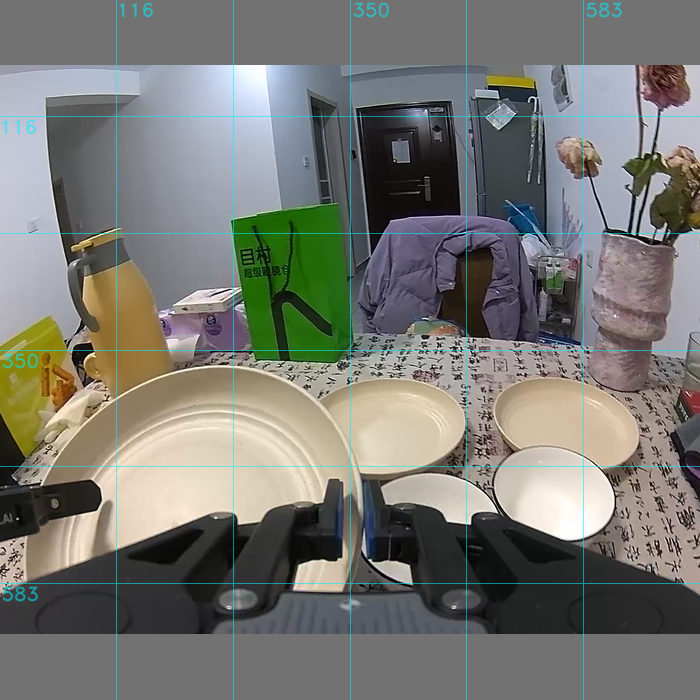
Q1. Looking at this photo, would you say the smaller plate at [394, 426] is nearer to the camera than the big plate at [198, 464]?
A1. No.

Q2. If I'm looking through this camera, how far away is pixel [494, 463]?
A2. 39.9 centimeters.

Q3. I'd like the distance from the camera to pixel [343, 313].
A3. 70.2 centimeters.

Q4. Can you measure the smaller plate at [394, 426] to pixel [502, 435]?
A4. 14.2 centimeters.

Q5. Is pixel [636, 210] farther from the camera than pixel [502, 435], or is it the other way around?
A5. Pixel [636, 210].

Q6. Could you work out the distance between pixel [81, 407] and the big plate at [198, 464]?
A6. 57.6 centimeters.

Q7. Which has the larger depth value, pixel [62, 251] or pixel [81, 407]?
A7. Pixel [62, 251].

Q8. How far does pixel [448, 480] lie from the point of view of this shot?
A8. 31.0 centimeters.

